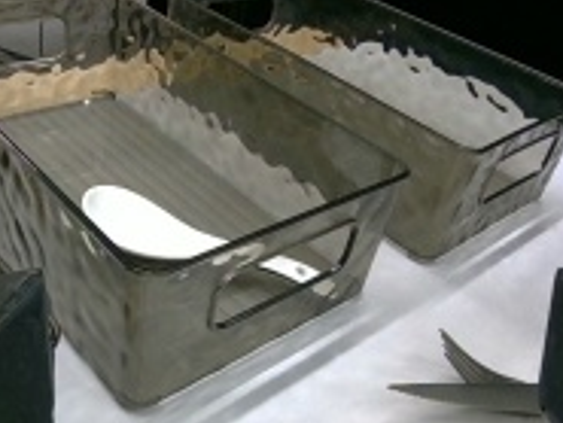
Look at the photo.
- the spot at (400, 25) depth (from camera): 20.8 inches
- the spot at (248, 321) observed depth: 11.0 inches
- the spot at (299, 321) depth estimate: 12.4 inches
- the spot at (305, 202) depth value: 14.7 inches
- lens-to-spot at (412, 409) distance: 11.6 inches
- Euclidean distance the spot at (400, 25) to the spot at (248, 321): 13.0 inches
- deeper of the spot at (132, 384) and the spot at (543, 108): the spot at (543, 108)
